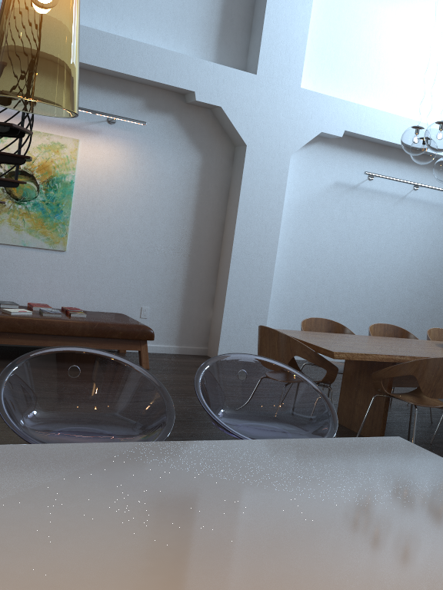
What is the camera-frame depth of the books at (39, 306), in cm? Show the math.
Edge pixels: (27, 306), (51, 308)
Physical size across the view: about 25.1 cm
Size in pixels = sqrt((51 - 27)^2 + (308 - 306)^2) = 24 px
Focal length: about 680 px
Distance from the camera = focal length * physical size / size in pixels = 680 * 25.1 / 24 = 711.2 cm
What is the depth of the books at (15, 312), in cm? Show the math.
Edge pixels: (2, 311), (32, 312)
Physical size across the view: about 28.4 cm
Size in pixels = sqrt((32 - 2)^2 + (312 - 311)^2) = 30 px
Distance from the camera = focal length * physical size / size in pixels = 680 * 28.4 / 30 = 643.7 cm
